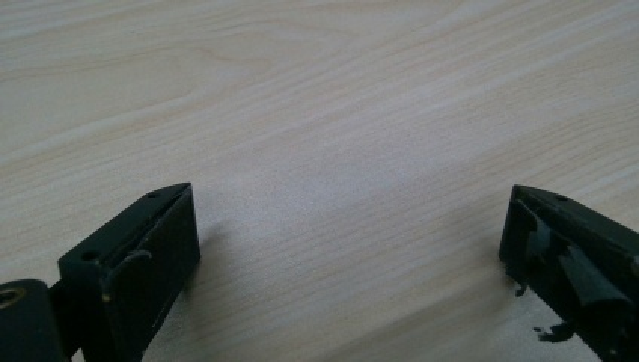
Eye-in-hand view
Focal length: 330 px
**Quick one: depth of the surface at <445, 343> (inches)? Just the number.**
3.5

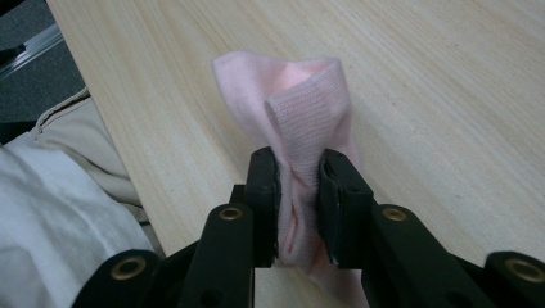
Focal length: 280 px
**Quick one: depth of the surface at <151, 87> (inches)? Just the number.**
6.1

